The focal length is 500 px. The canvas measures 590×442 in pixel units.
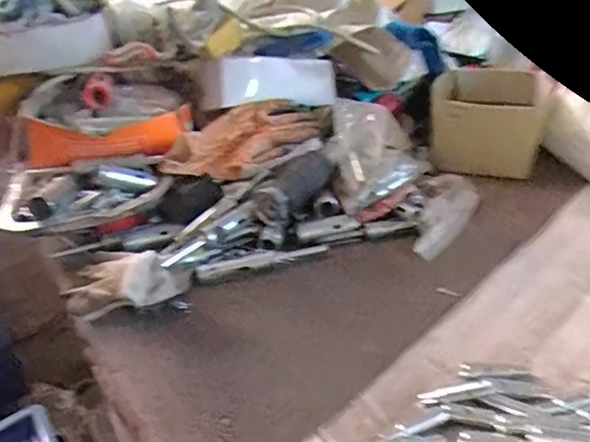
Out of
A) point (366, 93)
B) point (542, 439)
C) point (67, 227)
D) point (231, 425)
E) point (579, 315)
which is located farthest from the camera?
point (366, 93)

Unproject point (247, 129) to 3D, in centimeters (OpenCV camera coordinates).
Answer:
(-6.1, -11.7, 64.0)

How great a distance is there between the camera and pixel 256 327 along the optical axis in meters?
0.452

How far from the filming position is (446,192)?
60.9 centimetres

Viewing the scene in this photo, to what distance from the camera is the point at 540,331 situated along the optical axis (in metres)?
0.438

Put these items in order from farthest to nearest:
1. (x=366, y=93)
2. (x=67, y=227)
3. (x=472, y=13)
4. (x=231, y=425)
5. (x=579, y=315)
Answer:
(x=472, y=13), (x=366, y=93), (x=67, y=227), (x=579, y=315), (x=231, y=425)

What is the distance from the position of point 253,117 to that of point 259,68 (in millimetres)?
86

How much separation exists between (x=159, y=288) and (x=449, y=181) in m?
0.368

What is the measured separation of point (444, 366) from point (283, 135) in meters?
0.349

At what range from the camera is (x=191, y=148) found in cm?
57.2

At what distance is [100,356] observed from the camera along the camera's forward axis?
0.432 meters

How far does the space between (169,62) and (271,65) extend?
142 mm

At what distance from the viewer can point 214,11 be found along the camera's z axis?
62.9 centimetres

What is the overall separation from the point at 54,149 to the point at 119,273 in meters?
0.216

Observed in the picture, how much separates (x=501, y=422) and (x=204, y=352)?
0.235 metres

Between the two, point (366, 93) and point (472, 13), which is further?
point (472, 13)

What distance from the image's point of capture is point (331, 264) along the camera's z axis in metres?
0.530

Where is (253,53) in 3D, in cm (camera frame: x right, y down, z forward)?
(-5.4, -22.1, 66.0)

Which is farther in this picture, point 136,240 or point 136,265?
point 136,240

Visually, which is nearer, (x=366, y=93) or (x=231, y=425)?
(x=231, y=425)

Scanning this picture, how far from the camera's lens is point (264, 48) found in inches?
26.26

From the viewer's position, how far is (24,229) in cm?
52.1

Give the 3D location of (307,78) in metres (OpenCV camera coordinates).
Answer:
(0.018, -0.207, 0.730)
